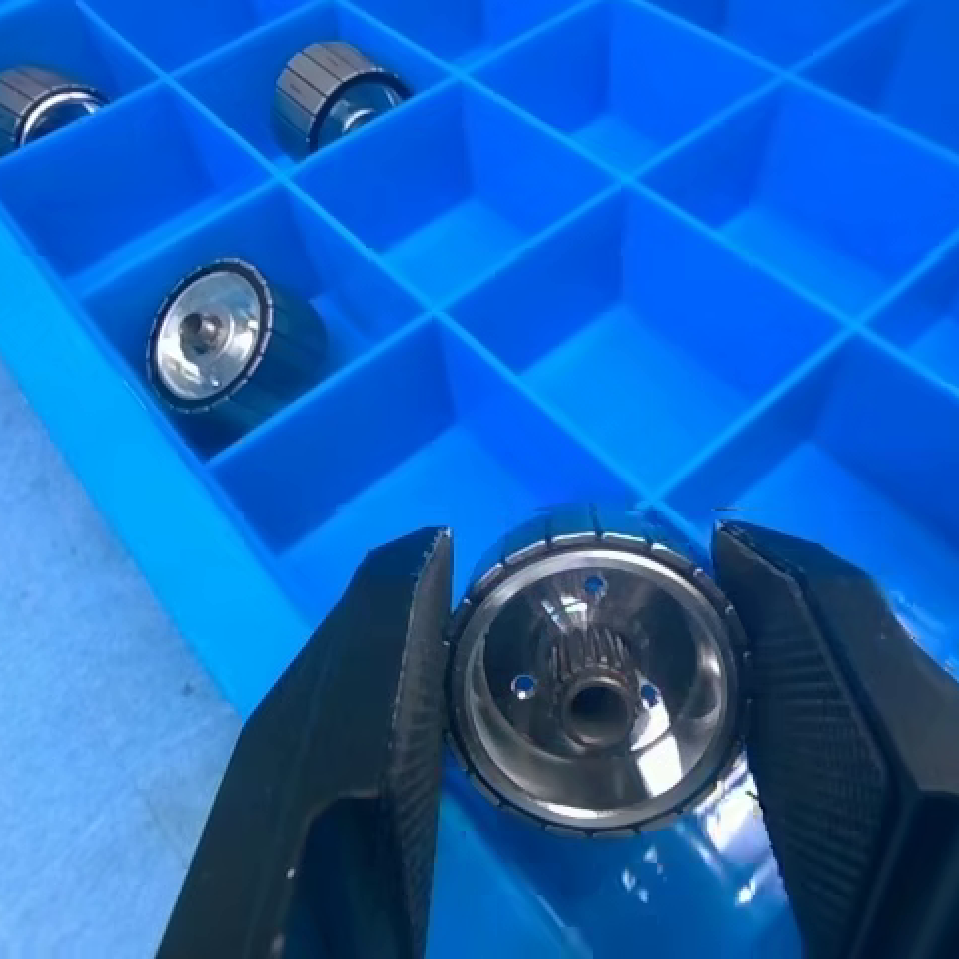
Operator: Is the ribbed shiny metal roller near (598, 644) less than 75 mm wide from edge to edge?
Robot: yes
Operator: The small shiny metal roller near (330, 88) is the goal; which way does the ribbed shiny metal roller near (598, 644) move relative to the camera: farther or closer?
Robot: farther
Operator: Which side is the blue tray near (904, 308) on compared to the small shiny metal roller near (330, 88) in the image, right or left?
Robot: right
